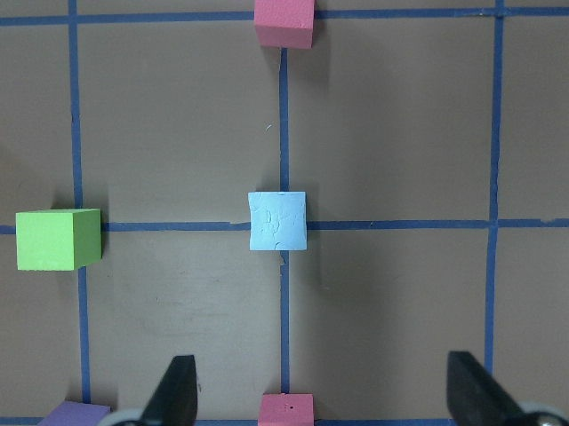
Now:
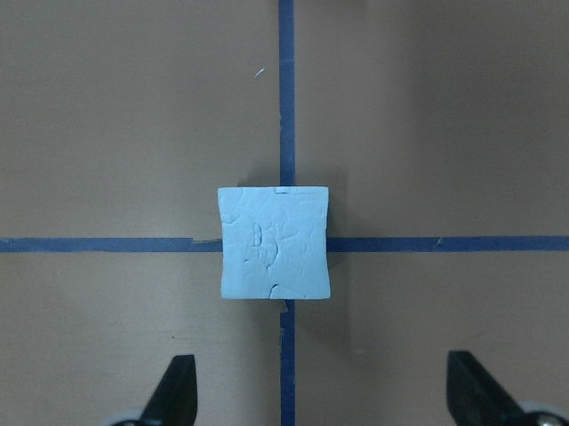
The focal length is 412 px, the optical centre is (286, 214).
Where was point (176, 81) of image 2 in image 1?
[220, 132]
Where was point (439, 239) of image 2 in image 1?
[371, 222]
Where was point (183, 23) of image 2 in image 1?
[225, 99]
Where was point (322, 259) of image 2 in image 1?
[302, 229]
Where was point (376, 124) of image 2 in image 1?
[334, 156]
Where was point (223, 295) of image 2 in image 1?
[250, 248]
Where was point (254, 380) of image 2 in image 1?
[265, 305]
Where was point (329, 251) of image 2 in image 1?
[309, 229]
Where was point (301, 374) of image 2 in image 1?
[293, 301]
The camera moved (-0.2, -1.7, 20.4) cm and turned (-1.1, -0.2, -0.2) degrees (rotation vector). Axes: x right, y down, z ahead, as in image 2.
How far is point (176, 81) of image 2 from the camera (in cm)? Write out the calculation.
Match in image 1: (220, 132)
Lens distortion: small
Corrected for the turn = (220, 132) rotated by (1.1, 0.2, 0.2) degrees = (222, 124)
Disparity in x = 222 − 176 = 46 px
Pixels from centre = 222 − 286 = -64 px
Depth = (focal length × move right − pixels from centre × move ahead) ÷ disparity = (412 × (-0.2) − (-64) × 20.4) ÷ 46 = (-82.4 − (-1305.6)) ÷ 46 = 1223.2 ÷ 46 = 26.6 cm
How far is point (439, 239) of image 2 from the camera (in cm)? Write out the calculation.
Match in image 1: (371, 222)
Lens distortion: small
Corrected for the turn = (371, 222) rotated by (1.1, 0.2, 0.2) degrees = (372, 214)
Disparity in x = 372 − 439 = -67 px
Pixels from centre = 372 − 286 = 86 px
Depth = (focal length × move right − pixels from centre × move ahead) ÷ disparity = (412 × (-0.2) − 86 × 20.4) ÷ (-67) = (-82.4 − 1754.4) ÷ (-67) = -1836.8 ÷ (-67) = 27.4 cm
